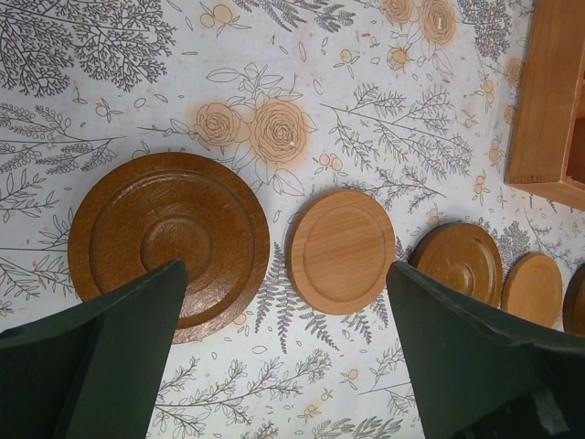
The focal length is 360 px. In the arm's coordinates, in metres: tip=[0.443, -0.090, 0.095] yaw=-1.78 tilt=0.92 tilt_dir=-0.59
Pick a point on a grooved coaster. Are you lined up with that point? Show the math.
Grooved coaster: pixel (167, 206)
Spot straight below the gripper: (234, 250)
Error right in the picture ≈ -0.038 m
Error up in the picture ≈ 0.027 m
Picture right, in the arm's axes = (cos(yaw), sin(yaw)) = (cos(-1.78), sin(-1.78)) = (-0.208, -0.978)
Picture up, in the arm's axes = (-sin(yaw), cos(yaw)) = (0.978, -0.208)
Move = error right * picture right + error up * picture up = -0.038 * (-0.208, -0.978) + 0.027 * (0.978, -0.208) = (0.034, 0.032) m
Goal = tip + move = (0.443, -0.090) + (0.034, 0.032) = (0.477, -0.058) m
Distance to move = sqrt(0.034^2 + 0.032^2) = 0.047 m
Lined up (within 0.02 m)? 0.047 >= 0.02, so no
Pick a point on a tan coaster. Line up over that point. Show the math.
Tan coaster: pixel (458, 253)
Spot straight below the gripper: (234, 250)
Error right in the picture ≈ 0.194 m
Error up in the picture ≈ -0.013 m
Picture right, in the arm's axes = (cos(yaw), sin(yaw)) = (cos(-1.78), sin(-1.78)) = (-0.208, -0.978)
Picture up, in the arm's axes = (-sin(yaw), cos(yaw)) = (0.978, -0.208)
Move = error right * picture right + error up * picture up = 0.194 * (-0.208, -0.978) + (-0.013) * (0.978, -0.208) = (-0.053, -0.187) m
Goal = tip + move = (0.443, -0.090) + (-0.053, -0.187) = (0.390, -0.277) m
Distance to move = sqrt((-0.053)^2 + (-0.187)^2) = 0.194 m
Already lined up (within 0.02 m)? 0.194 >= 0.02, so no
